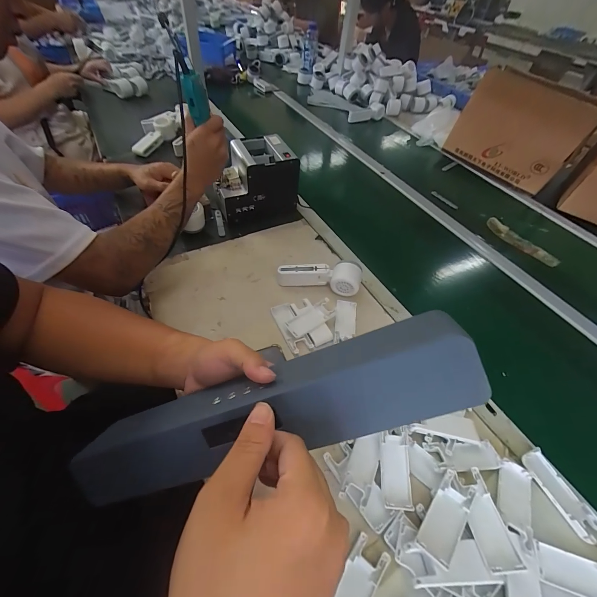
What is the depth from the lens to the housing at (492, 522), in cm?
35.4
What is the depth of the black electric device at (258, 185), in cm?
71.5
